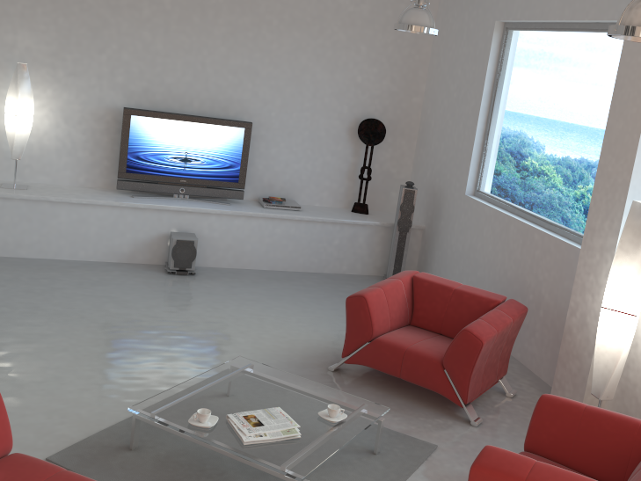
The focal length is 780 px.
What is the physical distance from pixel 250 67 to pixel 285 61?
15.9 inches

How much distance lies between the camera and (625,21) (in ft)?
11.9

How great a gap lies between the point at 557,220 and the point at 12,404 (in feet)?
14.7

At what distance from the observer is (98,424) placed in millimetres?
4922

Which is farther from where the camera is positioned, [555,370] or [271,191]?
[271,191]

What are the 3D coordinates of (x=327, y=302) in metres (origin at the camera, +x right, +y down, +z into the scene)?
(0.07, 0.62, 7.85)

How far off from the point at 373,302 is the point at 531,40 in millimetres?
3156

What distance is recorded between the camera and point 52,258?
26.5 feet

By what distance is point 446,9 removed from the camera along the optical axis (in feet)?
29.0

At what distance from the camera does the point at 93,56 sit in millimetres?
8230

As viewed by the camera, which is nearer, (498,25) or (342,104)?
(498,25)

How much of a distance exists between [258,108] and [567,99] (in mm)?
3599

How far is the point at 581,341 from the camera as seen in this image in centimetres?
575

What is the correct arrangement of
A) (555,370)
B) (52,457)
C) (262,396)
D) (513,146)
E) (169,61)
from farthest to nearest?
(169,61), (513,146), (555,370), (262,396), (52,457)

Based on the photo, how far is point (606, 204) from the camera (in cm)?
556

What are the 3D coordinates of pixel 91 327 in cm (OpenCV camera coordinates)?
(-183, 70, 643)

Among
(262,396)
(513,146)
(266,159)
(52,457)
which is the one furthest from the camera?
(266,159)

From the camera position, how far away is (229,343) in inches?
255

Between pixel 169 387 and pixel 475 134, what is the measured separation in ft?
13.7

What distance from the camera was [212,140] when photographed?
8.54 metres

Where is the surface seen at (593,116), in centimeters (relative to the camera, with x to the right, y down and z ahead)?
(225, -102, 629)

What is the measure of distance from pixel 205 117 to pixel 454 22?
297 centimetres

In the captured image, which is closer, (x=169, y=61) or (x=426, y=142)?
(x=169, y=61)
